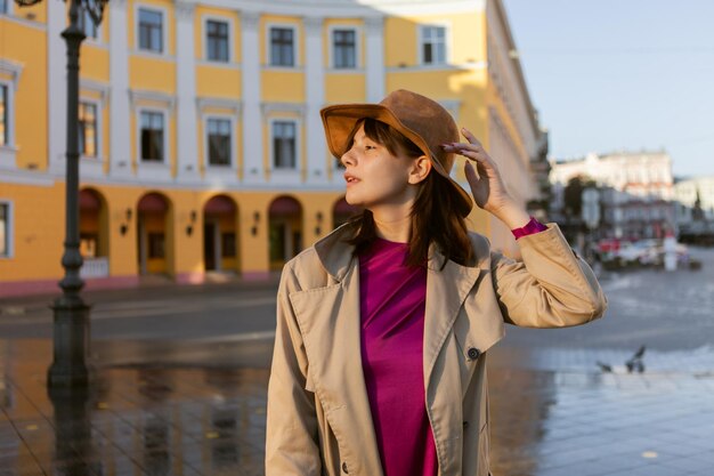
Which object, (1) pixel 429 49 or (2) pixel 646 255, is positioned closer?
(1) pixel 429 49

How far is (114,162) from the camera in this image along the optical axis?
27812 millimetres

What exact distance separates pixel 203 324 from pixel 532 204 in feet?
116

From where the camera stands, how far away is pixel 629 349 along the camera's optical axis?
36.1ft

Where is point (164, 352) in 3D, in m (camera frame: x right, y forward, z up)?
(-2.85, 10.91, -1.69)

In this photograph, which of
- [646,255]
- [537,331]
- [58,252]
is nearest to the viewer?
[537,331]

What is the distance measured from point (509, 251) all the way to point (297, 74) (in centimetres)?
1573

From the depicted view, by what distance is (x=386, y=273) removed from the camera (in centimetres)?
210

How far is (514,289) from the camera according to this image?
2.12 meters

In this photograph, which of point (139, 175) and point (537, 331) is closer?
point (537, 331)

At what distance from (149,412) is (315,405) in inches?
199

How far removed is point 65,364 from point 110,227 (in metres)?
20.7

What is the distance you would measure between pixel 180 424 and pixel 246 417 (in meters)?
0.57

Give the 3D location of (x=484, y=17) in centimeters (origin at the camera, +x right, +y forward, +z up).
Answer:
(565, 3269, 979)

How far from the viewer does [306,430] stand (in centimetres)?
203

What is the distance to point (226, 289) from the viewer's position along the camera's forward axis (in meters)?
26.8

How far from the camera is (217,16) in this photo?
3100 cm

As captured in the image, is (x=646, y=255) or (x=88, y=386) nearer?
(x=88, y=386)

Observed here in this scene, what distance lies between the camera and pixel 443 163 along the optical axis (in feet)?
6.99

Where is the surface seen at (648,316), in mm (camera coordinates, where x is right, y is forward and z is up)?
(6236, 15734, -1684)

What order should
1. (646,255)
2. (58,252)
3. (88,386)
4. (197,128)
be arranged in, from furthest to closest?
(646,255) → (197,128) → (58,252) → (88,386)

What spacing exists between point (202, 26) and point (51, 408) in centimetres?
2624

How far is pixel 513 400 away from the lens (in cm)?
729
